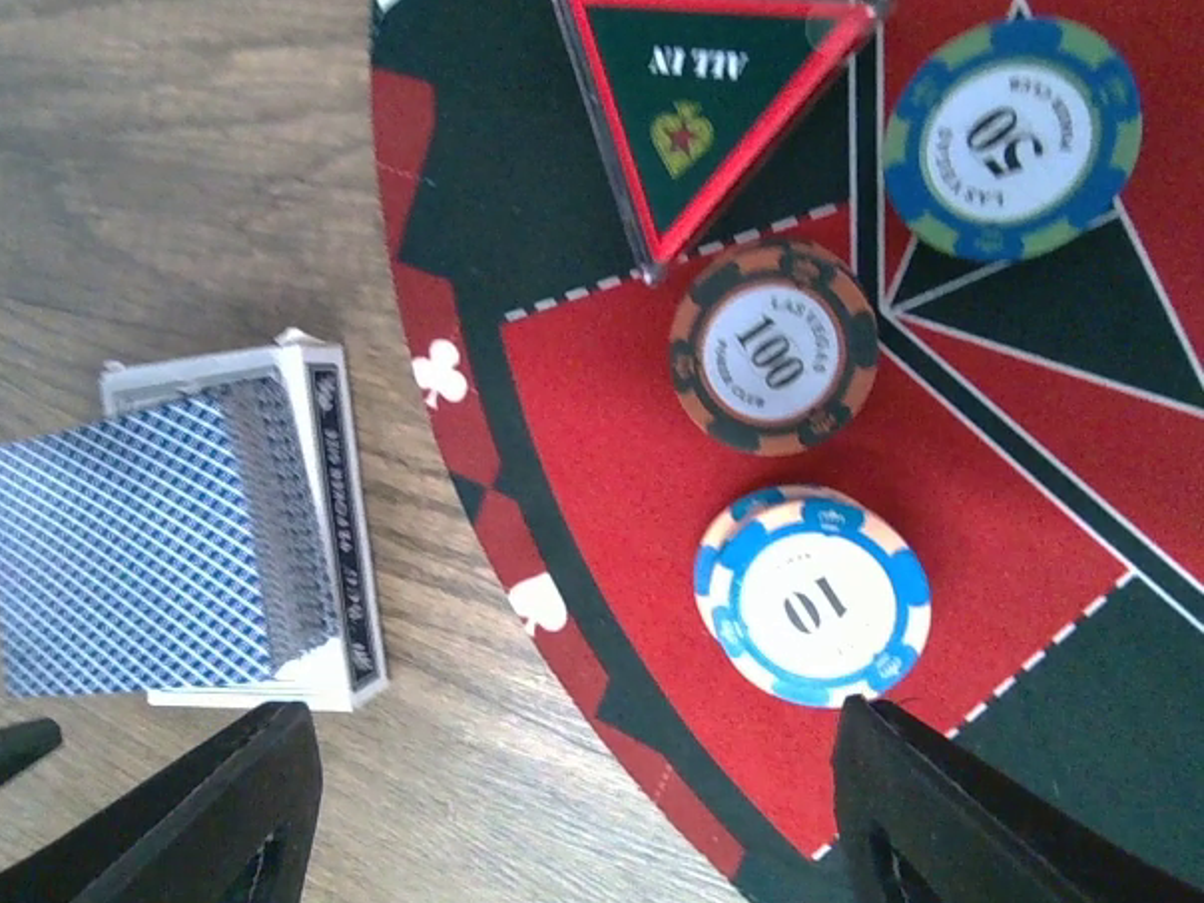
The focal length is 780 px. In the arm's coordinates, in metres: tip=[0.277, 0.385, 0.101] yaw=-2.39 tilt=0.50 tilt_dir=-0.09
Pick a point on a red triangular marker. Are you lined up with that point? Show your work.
Red triangular marker: at (696, 78)
Where the gripper would land: (692, 607)
Gap right in the image ≈ -0.001 m
Gap up in the image ≈ 0.108 m
Image right, in the arm's axes = (cos(yaw), sin(yaw)) = (cos(-2.39), sin(-2.39)) = (-0.731, -0.683)
Image up, in the arm's axes = (-sin(yaw), cos(yaw)) = (0.683, -0.731)
Move = gap right · image right + gap up · image up = -0.001 · (-0.731, -0.683) + 0.108 · (0.683, -0.731) = (0.074, -0.078) m
Target = tip + move = (0.277, 0.385) + (0.074, -0.078) = (0.351, 0.307) m
Length of the move = √(0.074² + (-0.078)²) = 0.108 m
Lined up (within 0.02 m)? 0.108 ≥ 0.02, so no
